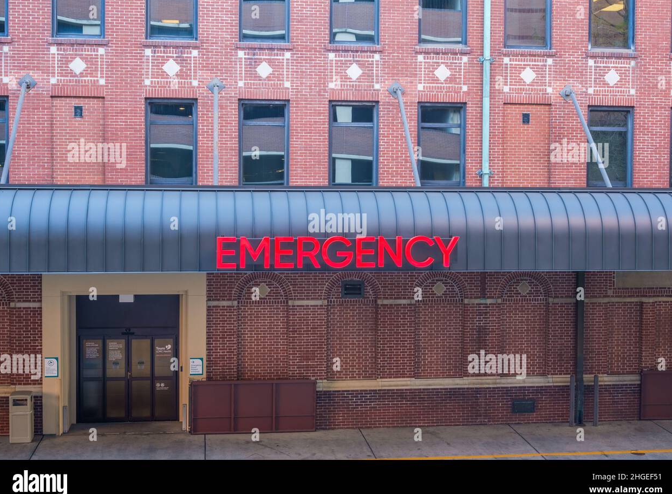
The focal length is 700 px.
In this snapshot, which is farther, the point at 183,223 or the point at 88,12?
the point at 88,12

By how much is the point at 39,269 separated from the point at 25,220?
0.89 metres

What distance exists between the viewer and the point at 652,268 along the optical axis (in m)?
13.4

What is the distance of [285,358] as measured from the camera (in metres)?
15.4

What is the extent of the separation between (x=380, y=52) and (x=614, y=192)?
5913 millimetres

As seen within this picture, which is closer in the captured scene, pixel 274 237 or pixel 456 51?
pixel 274 237

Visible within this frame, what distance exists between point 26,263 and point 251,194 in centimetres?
418

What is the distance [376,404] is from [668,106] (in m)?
9.75

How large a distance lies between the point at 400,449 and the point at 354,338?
2.67 meters

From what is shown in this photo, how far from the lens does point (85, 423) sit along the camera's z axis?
15.6 m

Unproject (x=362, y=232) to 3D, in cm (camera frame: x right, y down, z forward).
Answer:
(50, -27, 1305)

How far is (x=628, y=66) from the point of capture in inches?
639

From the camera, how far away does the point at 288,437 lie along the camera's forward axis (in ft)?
48.6

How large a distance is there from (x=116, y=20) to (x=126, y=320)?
21.7 ft

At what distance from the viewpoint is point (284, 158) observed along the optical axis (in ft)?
51.7

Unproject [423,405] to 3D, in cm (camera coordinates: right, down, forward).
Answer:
(197, 357, 1563)

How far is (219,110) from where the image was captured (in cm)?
1540

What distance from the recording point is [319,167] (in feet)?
51.5

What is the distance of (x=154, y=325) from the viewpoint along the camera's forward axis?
15.7m

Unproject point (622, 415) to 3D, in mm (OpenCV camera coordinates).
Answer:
(6668, 3919, 16162)
